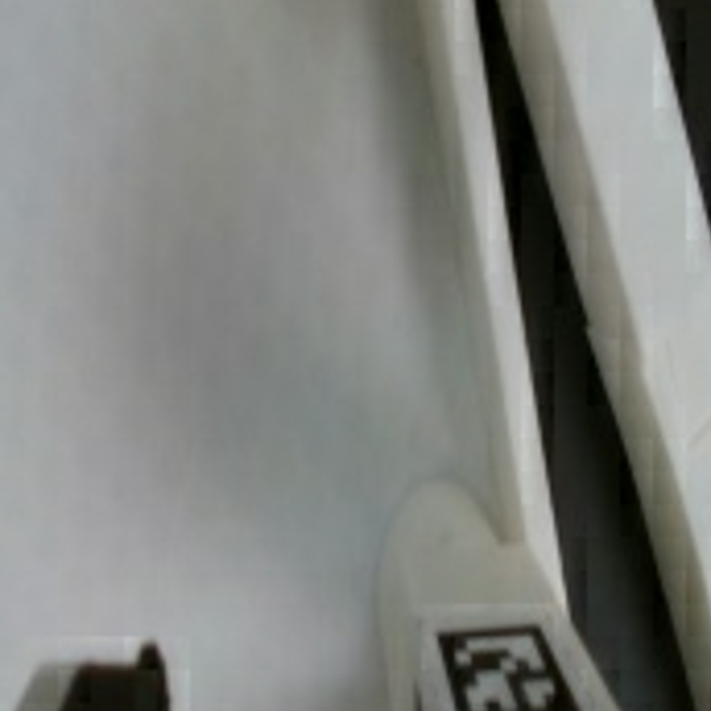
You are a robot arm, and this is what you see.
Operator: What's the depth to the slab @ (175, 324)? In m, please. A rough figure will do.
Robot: 0.16 m
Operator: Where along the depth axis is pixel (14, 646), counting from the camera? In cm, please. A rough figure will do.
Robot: 17 cm
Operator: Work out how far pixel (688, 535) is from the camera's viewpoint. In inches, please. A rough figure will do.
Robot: 6 in
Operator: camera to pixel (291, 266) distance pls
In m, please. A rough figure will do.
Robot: 0.16 m
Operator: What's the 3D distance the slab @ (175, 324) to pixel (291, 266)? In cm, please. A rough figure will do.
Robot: 3 cm
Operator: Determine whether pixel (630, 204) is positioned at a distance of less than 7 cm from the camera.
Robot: No
